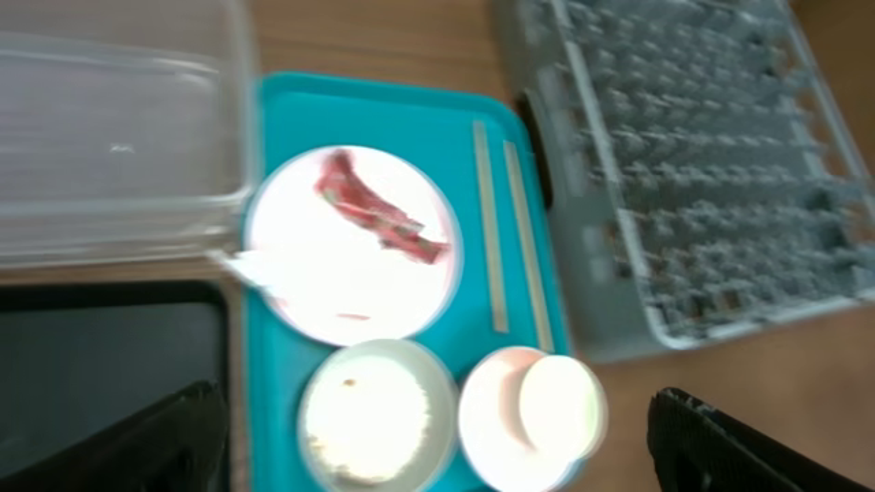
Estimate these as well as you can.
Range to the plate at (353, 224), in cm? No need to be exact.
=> Estimated at 41 centimetres.
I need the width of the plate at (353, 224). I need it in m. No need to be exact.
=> The plate at (353, 224): about 0.18 metres.
